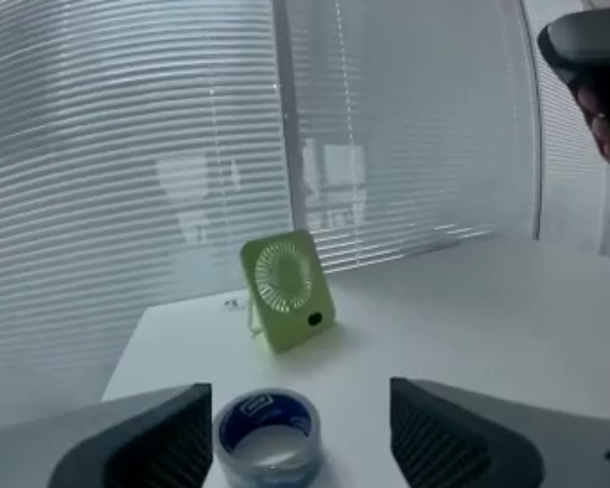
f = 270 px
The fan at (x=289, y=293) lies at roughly 37.4 cm from the camera.
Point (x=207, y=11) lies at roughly 40.4 cm from the camera.
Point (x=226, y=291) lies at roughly 54.2 cm from the camera.
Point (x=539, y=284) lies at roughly 42.7 cm from the camera.
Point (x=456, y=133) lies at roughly 65.0 cm from the camera.
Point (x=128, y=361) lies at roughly 35.3 cm from the camera.
